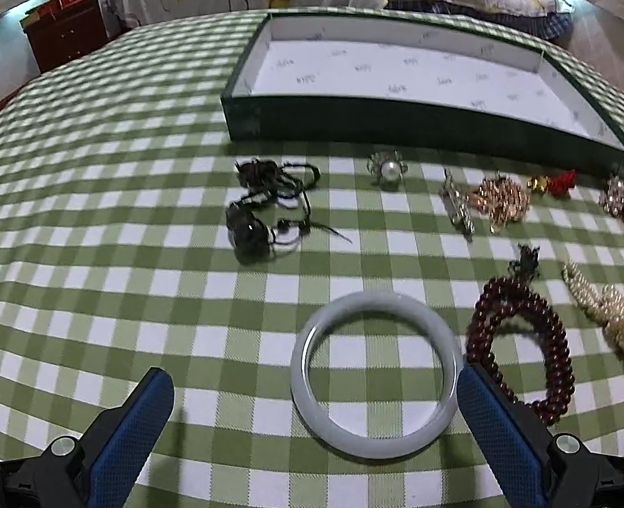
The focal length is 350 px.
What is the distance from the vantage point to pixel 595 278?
16.0 cm

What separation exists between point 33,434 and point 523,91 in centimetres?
47.2

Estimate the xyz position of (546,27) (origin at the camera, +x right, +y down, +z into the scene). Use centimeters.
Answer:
(98.6, -98.2, 101.5)

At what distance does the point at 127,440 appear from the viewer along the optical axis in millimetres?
74

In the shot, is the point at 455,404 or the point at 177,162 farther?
the point at 177,162

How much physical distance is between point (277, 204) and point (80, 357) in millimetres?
129

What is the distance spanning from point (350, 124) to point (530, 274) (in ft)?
0.449

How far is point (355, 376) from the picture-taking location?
13.4 centimetres

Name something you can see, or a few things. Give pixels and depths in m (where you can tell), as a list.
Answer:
- pearl ring (387, 169)
- dark bead bracelet (521, 342)
- bench (93, 291): 0.156 m
- pale bangle (375, 374)
- green tray (403, 124): 0.205 m

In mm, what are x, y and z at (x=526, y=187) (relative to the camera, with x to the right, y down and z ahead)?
(144, -47, 203)

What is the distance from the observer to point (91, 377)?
129 mm

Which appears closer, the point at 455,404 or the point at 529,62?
the point at 455,404

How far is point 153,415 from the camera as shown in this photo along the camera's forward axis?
0.092m

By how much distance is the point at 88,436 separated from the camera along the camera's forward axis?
2.68 inches

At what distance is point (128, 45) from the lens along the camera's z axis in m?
0.388

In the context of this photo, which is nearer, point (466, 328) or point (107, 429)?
point (107, 429)

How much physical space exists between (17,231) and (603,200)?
1.411 ft

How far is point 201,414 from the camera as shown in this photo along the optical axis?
0.123 meters
